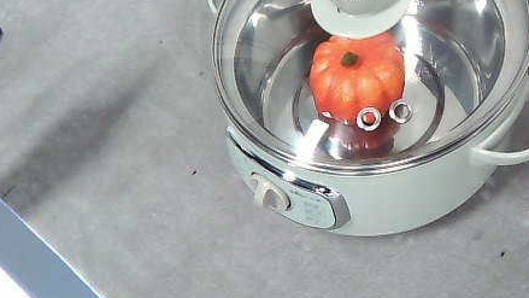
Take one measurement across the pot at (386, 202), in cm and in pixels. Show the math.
True size ≈ 22.0 cm
Opposite edges: (218, 100), (528, 70)
Size in the image = √((528 - 218)² + (100 - 70)²) = 311 px
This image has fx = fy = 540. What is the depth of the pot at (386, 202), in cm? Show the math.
Distance from the camera = focal length × true size / size in the image = 540 × 22.0 / 311 = 38.2 cm
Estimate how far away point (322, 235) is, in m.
0.506
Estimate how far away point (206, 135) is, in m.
0.572
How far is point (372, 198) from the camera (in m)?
0.400
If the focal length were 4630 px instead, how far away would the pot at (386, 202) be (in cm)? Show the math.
Distance from the camera = focal length × true size / size in the image = 4630 × 22.0 / 311 = 327.5 cm
